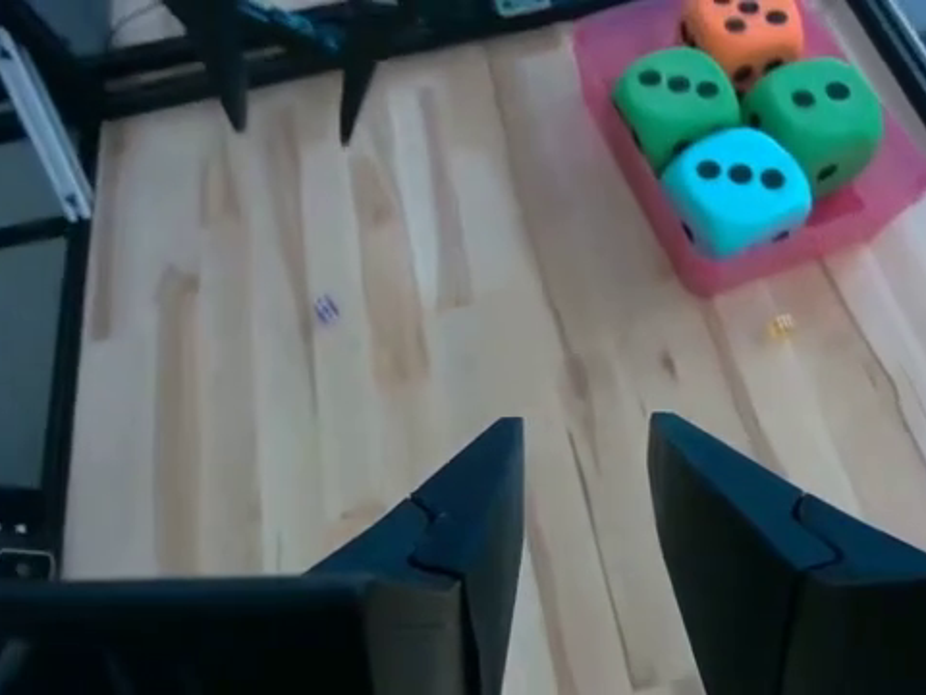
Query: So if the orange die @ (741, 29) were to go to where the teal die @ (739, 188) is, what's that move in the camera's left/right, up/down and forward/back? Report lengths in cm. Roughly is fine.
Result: 2 centimetres to the left, 14 centimetres down, 6 centimetres back
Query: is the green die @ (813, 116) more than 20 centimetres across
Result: no
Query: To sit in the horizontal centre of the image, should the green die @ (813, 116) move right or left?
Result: left
